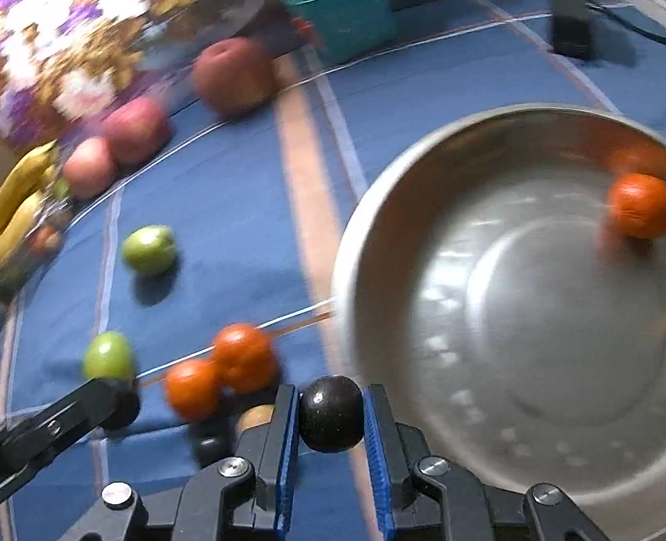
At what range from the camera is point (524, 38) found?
25.6 centimetres

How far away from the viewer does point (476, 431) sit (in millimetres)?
150

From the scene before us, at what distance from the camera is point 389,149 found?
0.240m

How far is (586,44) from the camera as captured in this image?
21.2 centimetres

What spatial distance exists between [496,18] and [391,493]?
15.37 inches

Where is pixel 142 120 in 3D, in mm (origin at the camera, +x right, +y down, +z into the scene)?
(-190, -155, 325)

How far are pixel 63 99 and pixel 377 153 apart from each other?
0.385m

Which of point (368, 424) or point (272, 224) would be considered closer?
point (368, 424)

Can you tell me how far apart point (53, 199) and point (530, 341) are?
47.4 centimetres

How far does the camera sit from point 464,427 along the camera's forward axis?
0.500 feet

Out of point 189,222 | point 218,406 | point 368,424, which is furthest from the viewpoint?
point 189,222

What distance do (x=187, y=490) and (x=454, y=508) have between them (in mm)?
56

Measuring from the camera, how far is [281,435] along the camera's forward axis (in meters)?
0.088

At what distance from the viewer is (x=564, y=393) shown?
143 millimetres

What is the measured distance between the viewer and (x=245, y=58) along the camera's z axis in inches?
11.20

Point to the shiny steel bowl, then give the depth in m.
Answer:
[513, 369], 0.157 m

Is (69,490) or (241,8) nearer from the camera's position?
(69,490)

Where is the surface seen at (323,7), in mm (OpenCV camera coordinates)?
(-7, -224, 264)
